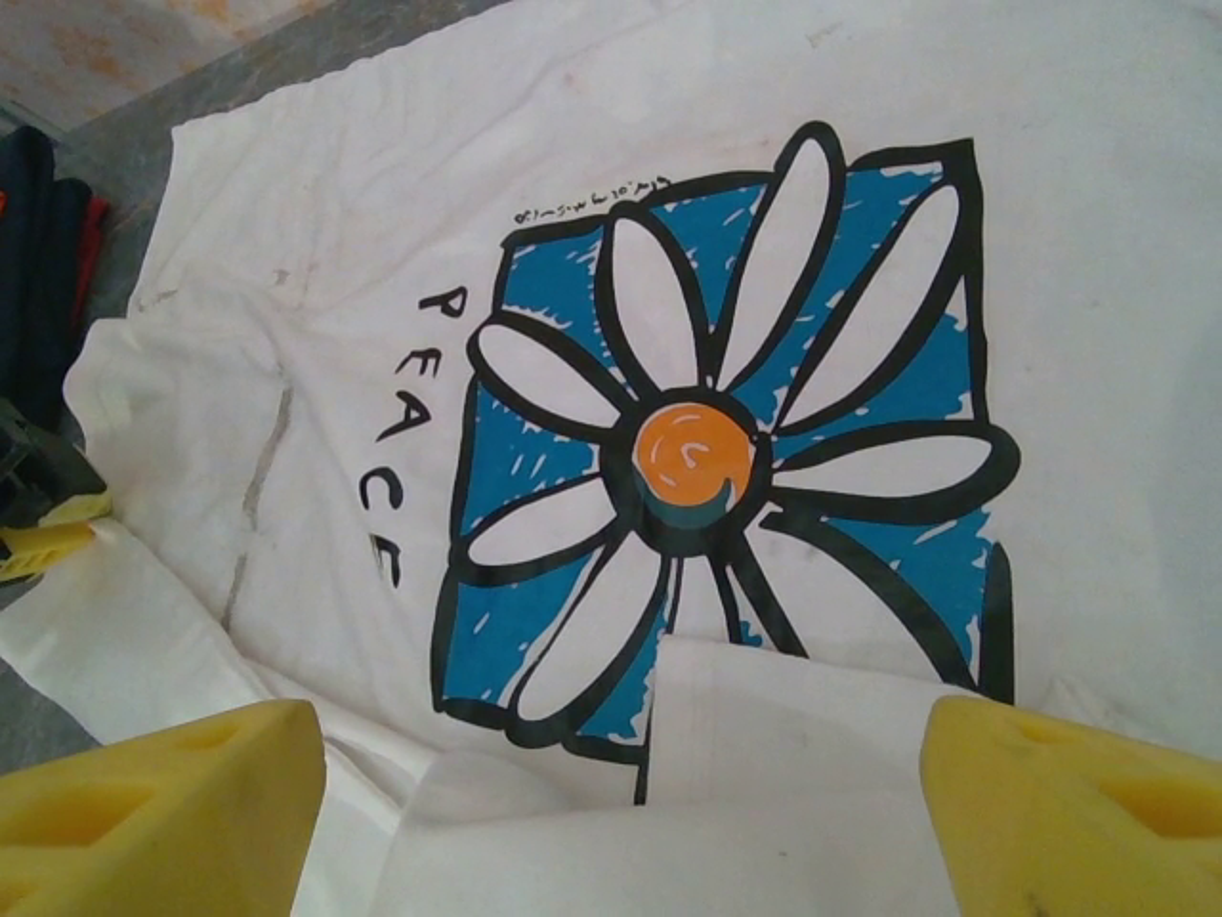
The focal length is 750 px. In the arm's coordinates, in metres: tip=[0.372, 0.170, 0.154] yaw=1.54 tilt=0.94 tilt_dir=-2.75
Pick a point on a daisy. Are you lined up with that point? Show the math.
Daisy: pixel (697, 449)
Spot straight below the gripper: (870, 738)
Gap right in the picture ≈ -0.047 m
Gap up in the picture ≈ 0.094 m
Picture right, in the arm's axes = (cos(yaw), sin(yaw)) = (cos(1.54), sin(1.54)) = (0.031, 1.000)
Picture up, in the arm's axes = (-sin(yaw), cos(yaw)) = (-1.000, 0.031)
Move = gap right × picture right + gap up × picture up = -0.047 × (0.031, 1.000) + 0.094 × (-1.000, 0.031) = (-0.095, -0.044) m
New position = tip + move = (0.372, 0.170) + (-0.095, -0.044) = (0.277, 0.126) m
Length of the move = √((-0.095)² + (-0.044)²) = 0.105 m
Lined up (within 0.02 m)? 0.105 ≥ 0.02, so no
